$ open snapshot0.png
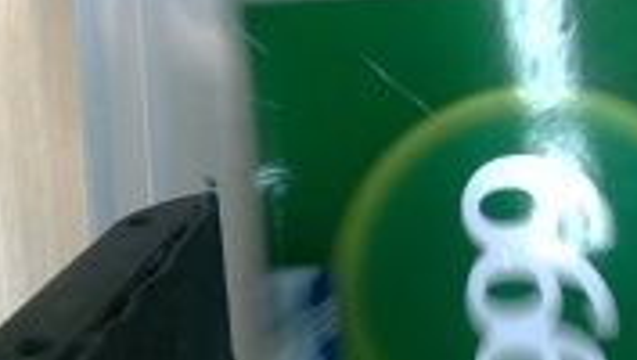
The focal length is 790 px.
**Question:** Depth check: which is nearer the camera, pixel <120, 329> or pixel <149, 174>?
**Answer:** pixel <120, 329>

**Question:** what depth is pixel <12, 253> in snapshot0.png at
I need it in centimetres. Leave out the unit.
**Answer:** 20.8

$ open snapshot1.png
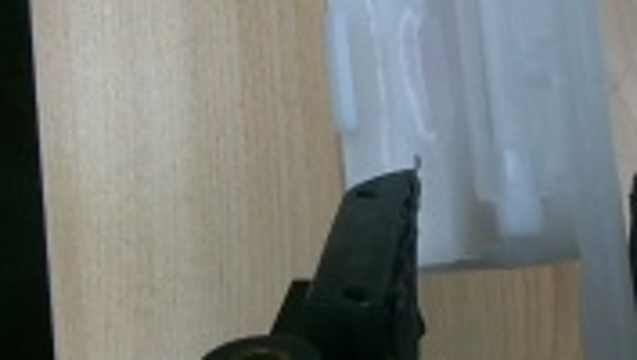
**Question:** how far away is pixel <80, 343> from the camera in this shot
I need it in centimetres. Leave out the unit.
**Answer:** 19.6

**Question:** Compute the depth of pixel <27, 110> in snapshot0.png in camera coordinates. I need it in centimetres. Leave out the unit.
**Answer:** 20.6

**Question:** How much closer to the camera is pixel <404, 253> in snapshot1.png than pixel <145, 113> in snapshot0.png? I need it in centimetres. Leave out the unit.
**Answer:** 11.5

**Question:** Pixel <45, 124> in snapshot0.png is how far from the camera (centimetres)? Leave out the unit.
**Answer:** 20.6

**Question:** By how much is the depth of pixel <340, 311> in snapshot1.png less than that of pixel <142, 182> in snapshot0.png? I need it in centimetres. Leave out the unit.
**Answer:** 12.9

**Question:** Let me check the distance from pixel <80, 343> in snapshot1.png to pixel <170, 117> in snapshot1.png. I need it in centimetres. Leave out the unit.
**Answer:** 5.7

